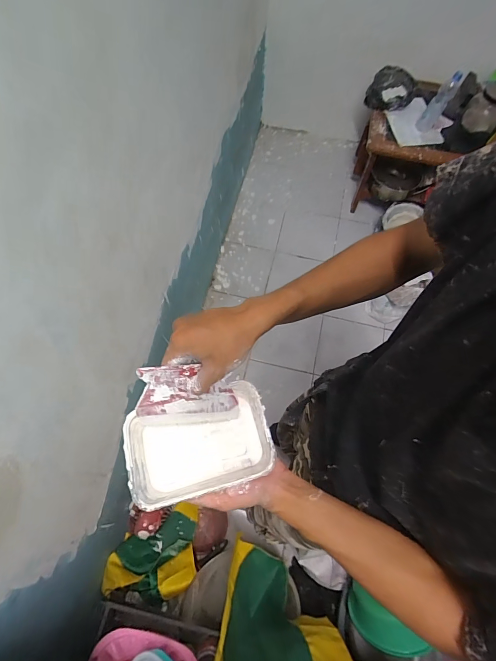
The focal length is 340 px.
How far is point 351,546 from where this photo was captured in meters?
0.380

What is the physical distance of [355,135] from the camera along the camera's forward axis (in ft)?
6.536

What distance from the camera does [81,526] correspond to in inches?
31.79

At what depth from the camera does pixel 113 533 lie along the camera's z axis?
39.76 inches

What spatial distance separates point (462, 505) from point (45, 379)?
0.586 metres

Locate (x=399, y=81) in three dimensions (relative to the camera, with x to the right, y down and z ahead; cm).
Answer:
(72.1, -118.9, 160.0)

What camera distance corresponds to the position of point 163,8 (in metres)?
0.879

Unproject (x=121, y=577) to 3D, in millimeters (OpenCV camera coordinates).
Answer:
(-367, 715, 970)

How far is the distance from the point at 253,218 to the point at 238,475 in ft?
5.148

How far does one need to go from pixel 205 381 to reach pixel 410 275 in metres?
0.297

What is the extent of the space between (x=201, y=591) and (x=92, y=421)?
58.4 cm

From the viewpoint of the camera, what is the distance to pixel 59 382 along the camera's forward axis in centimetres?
60.1

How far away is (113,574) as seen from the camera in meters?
0.979

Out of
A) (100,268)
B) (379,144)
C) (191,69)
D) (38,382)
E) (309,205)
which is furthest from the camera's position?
(309,205)

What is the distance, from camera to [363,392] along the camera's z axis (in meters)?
0.430

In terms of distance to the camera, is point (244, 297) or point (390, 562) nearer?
point (390, 562)

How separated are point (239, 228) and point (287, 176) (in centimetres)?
44.7

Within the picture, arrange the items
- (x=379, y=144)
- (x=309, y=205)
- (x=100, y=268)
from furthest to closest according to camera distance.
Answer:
(x=309, y=205), (x=379, y=144), (x=100, y=268)

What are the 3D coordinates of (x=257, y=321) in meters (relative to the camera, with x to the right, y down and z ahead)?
(0.010, -0.009, 0.355)

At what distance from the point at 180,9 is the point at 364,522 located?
4.107ft

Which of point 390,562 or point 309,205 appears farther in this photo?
point 309,205

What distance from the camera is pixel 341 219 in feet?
5.927

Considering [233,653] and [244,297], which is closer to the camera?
[233,653]
